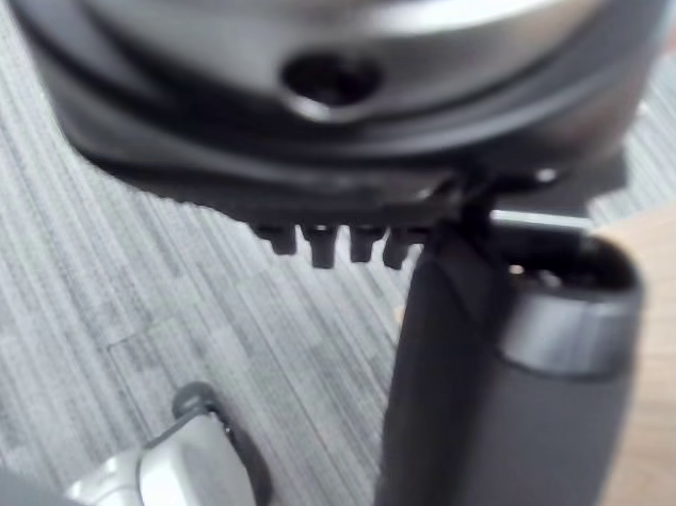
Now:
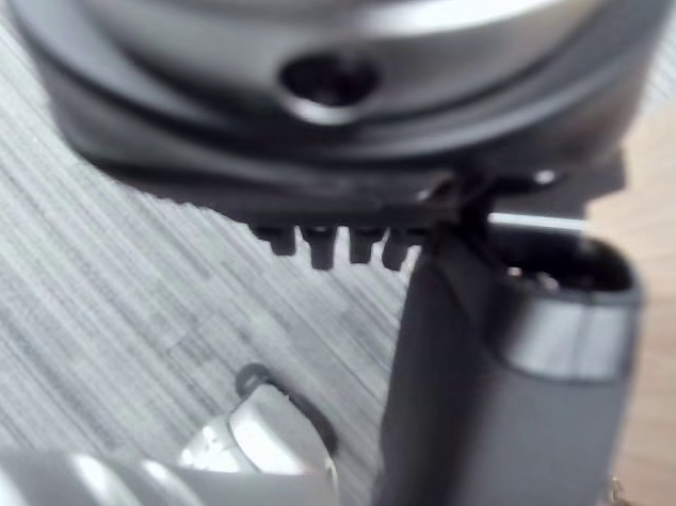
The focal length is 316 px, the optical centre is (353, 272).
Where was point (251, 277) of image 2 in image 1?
[224, 286]
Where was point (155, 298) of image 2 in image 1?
[112, 285]
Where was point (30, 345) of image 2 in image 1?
out of view
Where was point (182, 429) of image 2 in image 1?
[98, 441]
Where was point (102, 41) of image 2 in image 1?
moved
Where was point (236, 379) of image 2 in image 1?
[175, 396]
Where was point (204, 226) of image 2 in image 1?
[190, 221]
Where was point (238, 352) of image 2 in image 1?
[186, 365]
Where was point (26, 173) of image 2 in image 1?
[20, 125]
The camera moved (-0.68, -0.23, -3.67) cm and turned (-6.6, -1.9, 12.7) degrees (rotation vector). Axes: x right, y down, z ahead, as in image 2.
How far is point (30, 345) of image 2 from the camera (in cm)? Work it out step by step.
Match in image 1: out of view, so can't triangulate
Depth ≈ 44.2 cm
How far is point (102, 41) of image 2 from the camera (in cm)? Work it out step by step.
Match in image 1: it moved, so can't triangulate
Depth ≈ 3.5 cm
